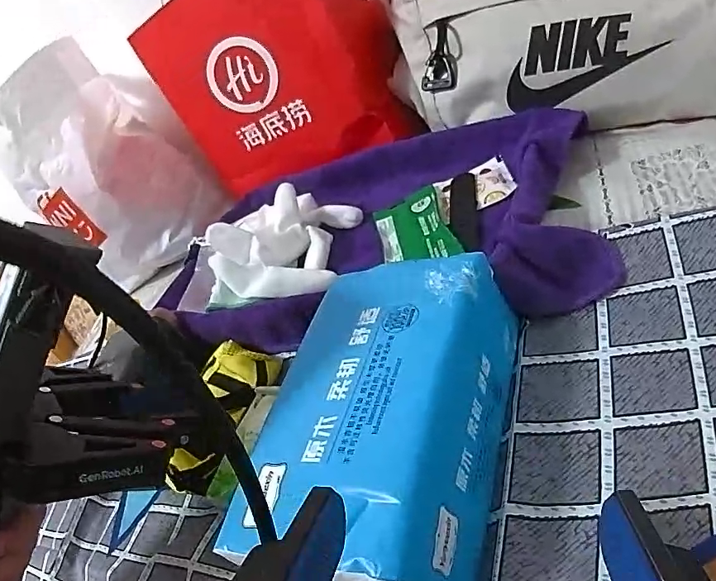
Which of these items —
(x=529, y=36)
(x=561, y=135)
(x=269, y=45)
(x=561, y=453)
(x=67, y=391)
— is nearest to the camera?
(x=561, y=453)

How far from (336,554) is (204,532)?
19.6 centimetres

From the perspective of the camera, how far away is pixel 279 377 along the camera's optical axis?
1.089 feet

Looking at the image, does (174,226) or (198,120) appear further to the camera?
(174,226)

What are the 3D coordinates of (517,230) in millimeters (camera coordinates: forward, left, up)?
(253, -81, 32)

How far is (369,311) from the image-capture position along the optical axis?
0.751ft

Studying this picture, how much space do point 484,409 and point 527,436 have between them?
0.024 meters

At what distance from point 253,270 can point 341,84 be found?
0.199m

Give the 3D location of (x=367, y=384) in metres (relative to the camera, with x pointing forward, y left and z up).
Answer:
(0.194, -0.003, -0.036)

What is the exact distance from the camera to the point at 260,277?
0.378 meters

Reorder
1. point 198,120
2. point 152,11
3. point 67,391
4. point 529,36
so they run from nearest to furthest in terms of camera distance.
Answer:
point 67,391 → point 529,36 → point 198,120 → point 152,11

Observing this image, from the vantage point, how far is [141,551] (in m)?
0.278

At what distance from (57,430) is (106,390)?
0.259 feet

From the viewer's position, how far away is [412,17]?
16.53 inches

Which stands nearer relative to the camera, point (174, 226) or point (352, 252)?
point (352, 252)

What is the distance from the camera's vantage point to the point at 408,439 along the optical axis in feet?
0.546

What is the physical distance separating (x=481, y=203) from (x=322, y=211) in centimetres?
13.8

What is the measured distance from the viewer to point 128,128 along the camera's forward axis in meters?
0.557

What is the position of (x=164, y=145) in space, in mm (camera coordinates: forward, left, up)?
(585, 244, 182)

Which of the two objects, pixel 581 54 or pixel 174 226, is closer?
pixel 581 54

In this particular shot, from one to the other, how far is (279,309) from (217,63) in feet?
0.999

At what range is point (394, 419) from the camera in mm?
175

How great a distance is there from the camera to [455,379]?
187mm
